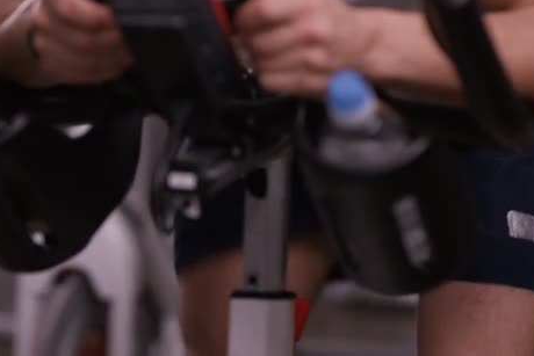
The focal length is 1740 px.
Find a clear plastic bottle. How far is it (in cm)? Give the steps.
Position in the image: (358, 125)
Opposite edges: (337, 73), (375, 168)
Apparent size = √((375 − 337)² + (168 − 73)²) = 102 px
Physical size ≈ 8.4 cm
Depth = focal length × physical size / apparent size = 1740 × 8.4 / 102 = 143.3 cm
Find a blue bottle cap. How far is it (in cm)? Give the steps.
Position in the image: (348, 93)
Opposite edges: (327, 102), (368, 84)
Apparent size = √((368 − 327)² + (102 − 84)²) = 45 px
Physical size ≈ 3.6 cm
Depth = focal length × physical size / apparent size = 1740 × 3.6 / 45 = 139.2 cm
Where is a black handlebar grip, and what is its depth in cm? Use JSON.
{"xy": [480, 65], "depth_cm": 141.4}
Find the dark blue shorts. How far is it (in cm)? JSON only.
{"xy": [496, 201], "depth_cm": 196.2}
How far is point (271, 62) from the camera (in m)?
1.495
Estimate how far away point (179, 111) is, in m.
1.504
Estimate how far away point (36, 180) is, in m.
1.560
